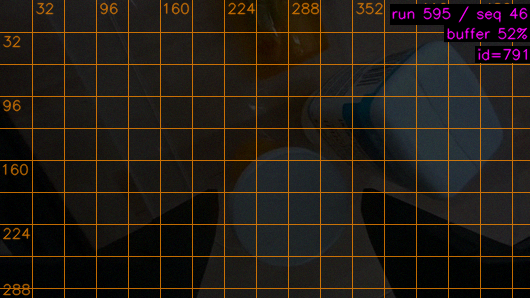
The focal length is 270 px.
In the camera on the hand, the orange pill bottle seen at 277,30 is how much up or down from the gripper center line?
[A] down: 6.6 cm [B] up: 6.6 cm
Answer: [B] up: 6.6 cm
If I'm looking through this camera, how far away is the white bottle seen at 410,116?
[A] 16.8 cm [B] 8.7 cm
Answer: [B] 8.7 cm
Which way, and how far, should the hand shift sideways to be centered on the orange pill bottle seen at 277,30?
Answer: left: 0.5 cm
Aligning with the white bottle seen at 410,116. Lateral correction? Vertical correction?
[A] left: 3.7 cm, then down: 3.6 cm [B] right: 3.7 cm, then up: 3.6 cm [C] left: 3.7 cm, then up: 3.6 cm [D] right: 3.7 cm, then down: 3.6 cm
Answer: [B] right: 3.7 cm, then up: 3.6 cm
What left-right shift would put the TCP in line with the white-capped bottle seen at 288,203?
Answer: left: 0.2 cm
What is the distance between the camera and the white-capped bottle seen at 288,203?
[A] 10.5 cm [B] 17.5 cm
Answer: [A] 10.5 cm
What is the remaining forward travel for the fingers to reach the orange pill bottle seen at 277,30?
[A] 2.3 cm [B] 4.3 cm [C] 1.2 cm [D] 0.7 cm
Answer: [B] 4.3 cm
